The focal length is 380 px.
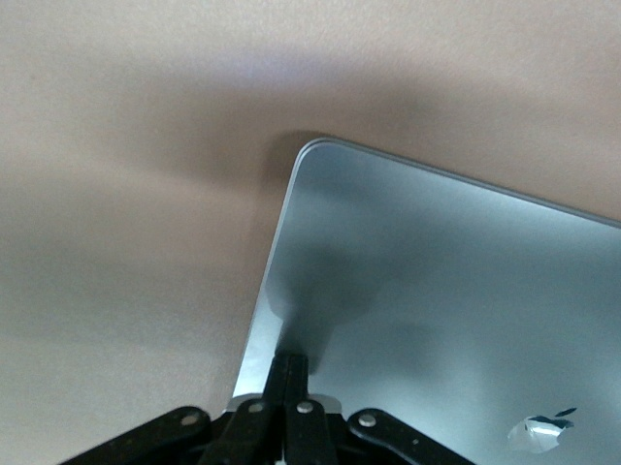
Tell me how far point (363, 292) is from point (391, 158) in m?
0.053

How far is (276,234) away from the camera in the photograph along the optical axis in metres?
0.137

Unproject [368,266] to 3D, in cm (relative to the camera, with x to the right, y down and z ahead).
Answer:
(2.1, 1.1, 14.3)

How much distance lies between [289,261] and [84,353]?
10.4 cm

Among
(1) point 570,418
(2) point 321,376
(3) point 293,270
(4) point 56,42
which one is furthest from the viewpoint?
(1) point 570,418

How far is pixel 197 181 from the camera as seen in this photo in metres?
0.128

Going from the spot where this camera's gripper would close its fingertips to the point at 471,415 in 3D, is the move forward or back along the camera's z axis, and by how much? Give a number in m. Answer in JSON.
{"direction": "forward", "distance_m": 0.022}

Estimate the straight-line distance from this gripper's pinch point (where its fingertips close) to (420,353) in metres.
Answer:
0.058

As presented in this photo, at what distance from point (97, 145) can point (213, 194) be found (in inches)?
1.56

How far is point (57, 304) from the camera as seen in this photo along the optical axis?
5.93 inches

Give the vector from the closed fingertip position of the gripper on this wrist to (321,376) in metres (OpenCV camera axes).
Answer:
(0.014, 0.001, 0.005)

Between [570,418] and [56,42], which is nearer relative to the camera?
[56,42]

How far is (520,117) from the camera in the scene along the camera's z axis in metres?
0.123

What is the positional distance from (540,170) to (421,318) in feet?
0.234

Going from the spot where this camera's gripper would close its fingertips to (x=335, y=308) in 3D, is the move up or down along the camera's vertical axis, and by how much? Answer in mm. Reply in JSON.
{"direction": "up", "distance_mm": 33}

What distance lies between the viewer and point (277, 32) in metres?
0.108

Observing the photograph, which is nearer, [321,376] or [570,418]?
[321,376]

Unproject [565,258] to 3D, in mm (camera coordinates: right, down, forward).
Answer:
(98, 8, 145)

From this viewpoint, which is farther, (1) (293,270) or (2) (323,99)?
(1) (293,270)

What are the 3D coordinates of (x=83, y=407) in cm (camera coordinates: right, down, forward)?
(-11.1, 8.3, 18.1)

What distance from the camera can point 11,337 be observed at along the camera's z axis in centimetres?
15.8

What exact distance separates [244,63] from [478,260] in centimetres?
10.8

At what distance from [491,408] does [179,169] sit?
7.12 inches

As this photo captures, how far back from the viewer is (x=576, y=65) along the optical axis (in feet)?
0.380

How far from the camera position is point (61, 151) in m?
0.122

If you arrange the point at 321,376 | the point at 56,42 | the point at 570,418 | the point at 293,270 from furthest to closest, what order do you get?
the point at 570,418 → the point at 321,376 → the point at 293,270 → the point at 56,42

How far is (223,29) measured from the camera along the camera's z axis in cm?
10.7
